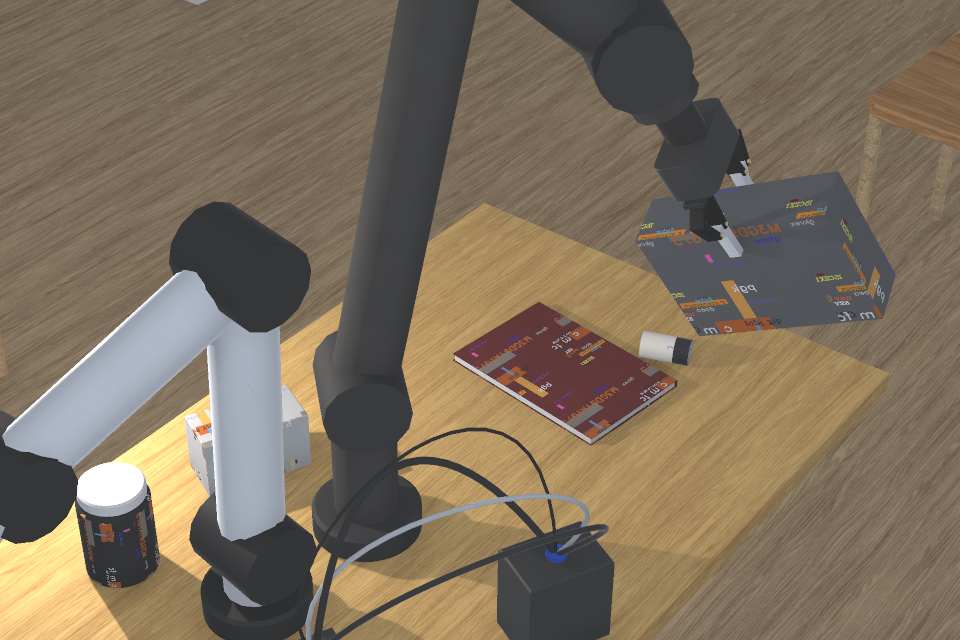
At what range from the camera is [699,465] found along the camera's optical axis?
2002mm

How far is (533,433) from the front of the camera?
204.6 centimetres

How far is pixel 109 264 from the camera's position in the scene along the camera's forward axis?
148.73 inches

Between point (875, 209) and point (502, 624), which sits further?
point (875, 209)

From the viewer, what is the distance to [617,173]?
13.438 ft

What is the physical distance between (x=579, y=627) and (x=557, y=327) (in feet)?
1.746

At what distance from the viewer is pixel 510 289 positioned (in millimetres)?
2281

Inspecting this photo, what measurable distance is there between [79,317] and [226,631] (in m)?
1.970

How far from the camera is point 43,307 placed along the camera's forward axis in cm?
364.9

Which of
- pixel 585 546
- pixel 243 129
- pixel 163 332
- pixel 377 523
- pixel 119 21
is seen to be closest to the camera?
pixel 163 332

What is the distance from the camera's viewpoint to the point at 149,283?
372.2cm

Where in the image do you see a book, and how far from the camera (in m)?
(565, 372), 2.122 m

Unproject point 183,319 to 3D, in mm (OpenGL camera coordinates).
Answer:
(-263, 0, -1547)

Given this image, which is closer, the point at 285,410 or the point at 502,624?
the point at 502,624

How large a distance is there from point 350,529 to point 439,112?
0.506m

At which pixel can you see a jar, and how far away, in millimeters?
(117,525), 1778 millimeters

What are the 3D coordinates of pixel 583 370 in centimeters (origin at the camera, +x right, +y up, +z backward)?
(12.6, -6.2, -212.5)

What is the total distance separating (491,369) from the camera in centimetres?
212.6

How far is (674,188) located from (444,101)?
255mm
